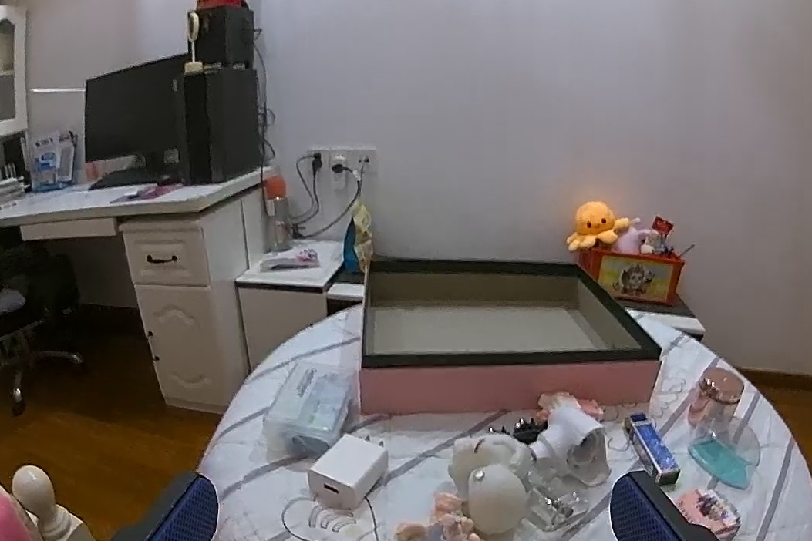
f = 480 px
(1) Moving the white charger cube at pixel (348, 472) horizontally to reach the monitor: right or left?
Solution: left
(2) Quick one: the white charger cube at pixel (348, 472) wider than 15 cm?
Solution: no
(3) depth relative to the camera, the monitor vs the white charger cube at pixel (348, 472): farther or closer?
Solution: farther
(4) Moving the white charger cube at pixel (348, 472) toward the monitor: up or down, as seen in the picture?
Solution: up
